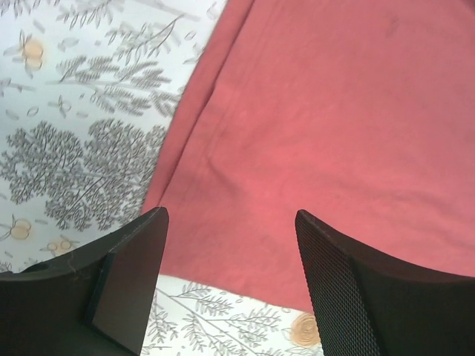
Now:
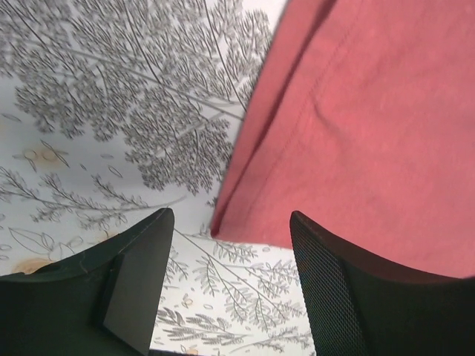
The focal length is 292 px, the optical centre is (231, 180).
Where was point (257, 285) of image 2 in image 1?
[239, 336]
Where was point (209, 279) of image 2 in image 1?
[196, 336]
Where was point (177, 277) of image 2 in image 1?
[169, 337]
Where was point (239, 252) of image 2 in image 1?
[217, 306]
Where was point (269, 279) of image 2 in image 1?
[248, 329]
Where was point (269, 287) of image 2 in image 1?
[249, 337]
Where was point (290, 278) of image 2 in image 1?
[265, 325]
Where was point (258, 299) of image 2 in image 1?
[242, 350]
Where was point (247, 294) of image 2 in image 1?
[231, 346]
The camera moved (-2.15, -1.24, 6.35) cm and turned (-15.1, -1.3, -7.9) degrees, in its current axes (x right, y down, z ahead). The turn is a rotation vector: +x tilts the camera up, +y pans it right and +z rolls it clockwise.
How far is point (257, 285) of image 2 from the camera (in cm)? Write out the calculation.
Same point in image 1: (239, 336)
Lens distortion: small
Corrected for the turn = (239, 336) rotated by (15.1, 1.3, 7.9) degrees = (230, 248)
Parallax in y = 248 - 285 = -37 px
Pixels from centre = 248 - 180 = 68 px
Depth = (focal length × move down - pixels from centre × move ahead) / parallax = (292 × (-1.24) - 68 × 6.35) / (-37) = (-362.08 - 431.8) / (-37) = -793.88 / (-37) = 21.5 cm
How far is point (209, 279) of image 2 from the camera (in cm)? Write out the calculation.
Same point in image 1: (196, 336)
Lens distortion: small
Corrected for the turn = (196, 336) rotated by (15.1, 1.3, 7.9) degrees = (192, 242)
Parallax in y = 242 - 279 = -37 px
Pixels from centre = 242 - 180 = 62 px
Depth = (focal length × move down - pixels from centre × move ahead) / parallax = (292 × (-1.24) - 62 × 6.35) / (-37) = (-362.08 - 393.7) / (-37) = -755.78 / (-37) = 20.4 cm
